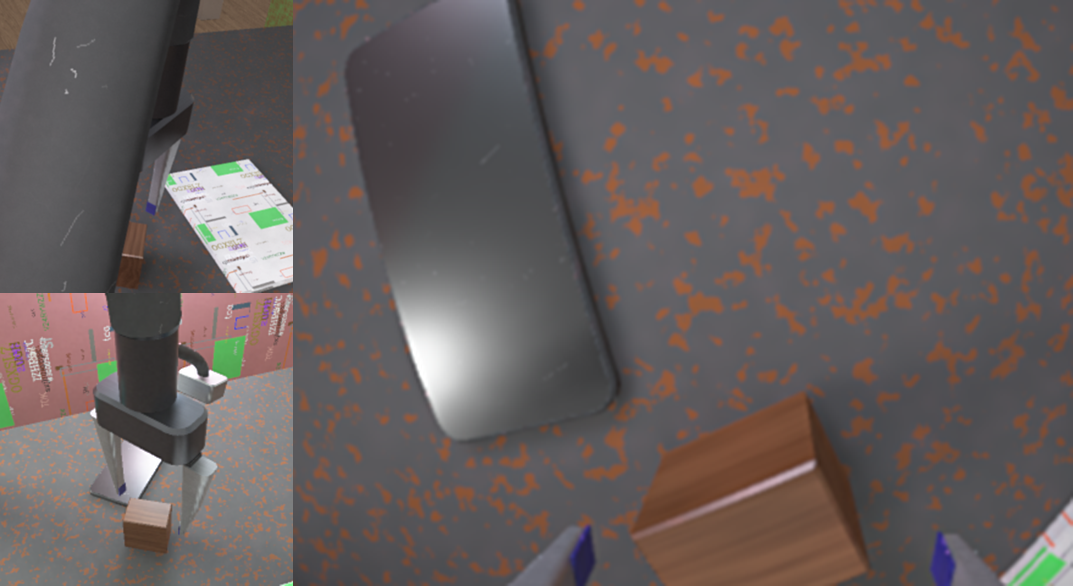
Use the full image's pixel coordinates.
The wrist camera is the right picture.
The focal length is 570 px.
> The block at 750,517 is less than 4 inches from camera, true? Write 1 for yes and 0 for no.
0
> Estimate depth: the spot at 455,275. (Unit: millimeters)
186 millimeters.
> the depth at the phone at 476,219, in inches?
That's 7.1 inches.
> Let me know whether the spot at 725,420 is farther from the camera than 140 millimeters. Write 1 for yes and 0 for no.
1
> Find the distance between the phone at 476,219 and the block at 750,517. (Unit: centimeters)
12.7 centimeters or so.
